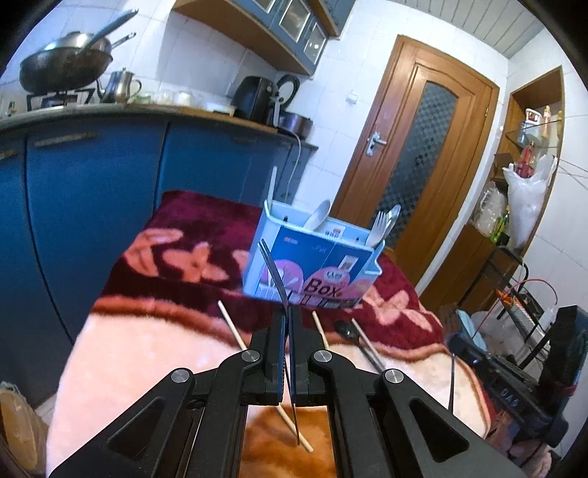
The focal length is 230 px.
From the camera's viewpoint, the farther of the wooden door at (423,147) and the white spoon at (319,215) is the wooden door.
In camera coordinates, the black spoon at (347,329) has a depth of 11.3in.
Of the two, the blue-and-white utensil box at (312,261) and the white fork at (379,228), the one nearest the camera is the blue-and-white utensil box.
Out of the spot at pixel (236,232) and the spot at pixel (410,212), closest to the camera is the spot at pixel (236,232).
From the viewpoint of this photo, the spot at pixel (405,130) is 48.1in away.
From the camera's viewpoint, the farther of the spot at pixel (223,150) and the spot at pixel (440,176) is the spot at pixel (440,176).
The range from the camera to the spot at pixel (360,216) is 61.2in.
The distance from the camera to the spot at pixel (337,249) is 10.2in.
